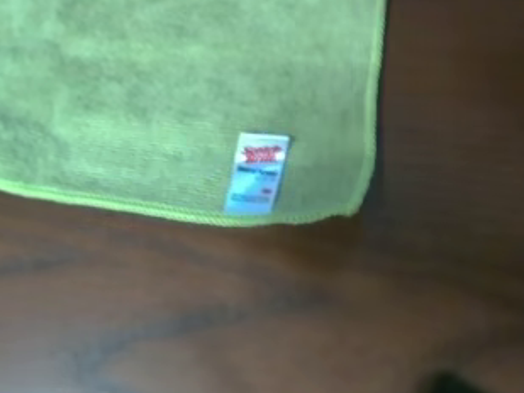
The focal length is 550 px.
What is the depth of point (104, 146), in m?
0.25
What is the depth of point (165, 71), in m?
0.26
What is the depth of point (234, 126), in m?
0.24
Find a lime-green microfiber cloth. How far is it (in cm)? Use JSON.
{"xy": [63, 41], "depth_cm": 26.7}
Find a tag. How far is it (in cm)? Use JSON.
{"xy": [263, 148], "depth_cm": 23.8}
